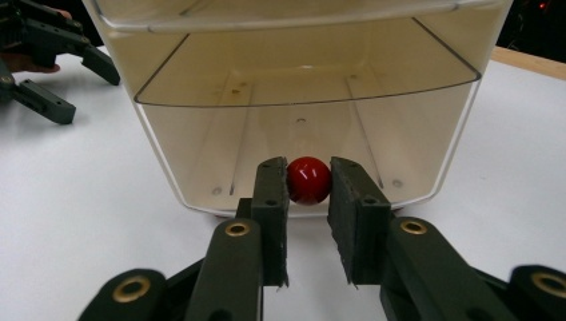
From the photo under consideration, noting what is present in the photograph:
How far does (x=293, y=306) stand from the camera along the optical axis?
0.123m

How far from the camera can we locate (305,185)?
0.096 meters

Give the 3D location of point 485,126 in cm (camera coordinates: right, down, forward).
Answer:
(14.8, -2.5, 21.0)

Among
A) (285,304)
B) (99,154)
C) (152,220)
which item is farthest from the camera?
(99,154)

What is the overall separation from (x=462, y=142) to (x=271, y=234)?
7.11 inches

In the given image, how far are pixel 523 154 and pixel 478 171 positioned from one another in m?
0.038

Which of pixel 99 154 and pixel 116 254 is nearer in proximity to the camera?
pixel 116 254

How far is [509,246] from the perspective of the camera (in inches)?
5.39

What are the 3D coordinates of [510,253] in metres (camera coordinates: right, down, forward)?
(0.106, 0.043, 0.134)

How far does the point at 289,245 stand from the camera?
146 millimetres

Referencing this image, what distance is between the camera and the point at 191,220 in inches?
6.46

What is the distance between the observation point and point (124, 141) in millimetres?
229

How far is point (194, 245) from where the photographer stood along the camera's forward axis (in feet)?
0.496

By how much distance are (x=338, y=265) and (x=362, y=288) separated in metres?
0.014

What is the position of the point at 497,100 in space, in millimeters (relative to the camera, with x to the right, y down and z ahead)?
(175, -48, 235)

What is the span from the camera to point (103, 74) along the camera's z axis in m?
0.305

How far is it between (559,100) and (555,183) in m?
0.108

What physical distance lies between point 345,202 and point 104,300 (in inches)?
2.35

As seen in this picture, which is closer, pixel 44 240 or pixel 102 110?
pixel 44 240

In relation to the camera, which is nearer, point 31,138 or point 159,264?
point 159,264

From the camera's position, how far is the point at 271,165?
0.096m

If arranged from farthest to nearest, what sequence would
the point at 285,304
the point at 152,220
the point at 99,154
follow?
the point at 99,154
the point at 152,220
the point at 285,304
